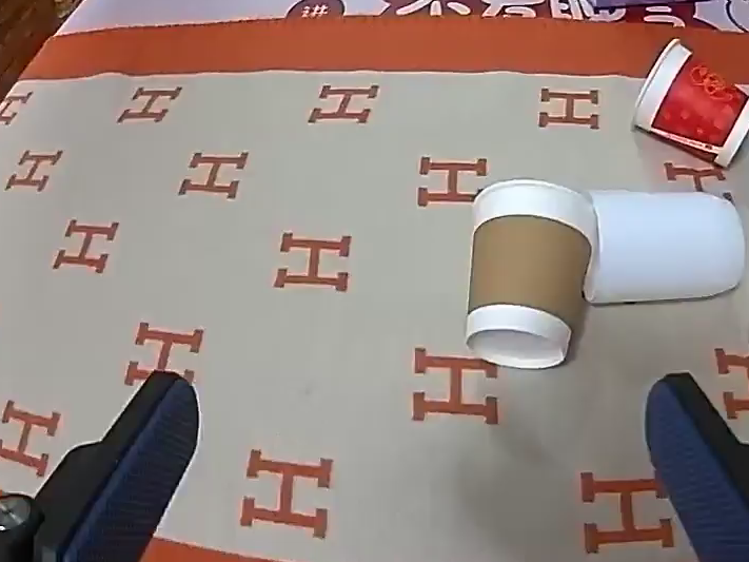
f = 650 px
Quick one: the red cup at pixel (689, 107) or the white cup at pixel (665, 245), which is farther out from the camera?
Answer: The red cup.
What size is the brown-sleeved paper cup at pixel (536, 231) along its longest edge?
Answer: 106 mm.
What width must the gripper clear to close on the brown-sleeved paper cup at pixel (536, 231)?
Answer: 60 mm.
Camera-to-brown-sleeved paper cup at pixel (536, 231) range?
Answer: 340 mm.
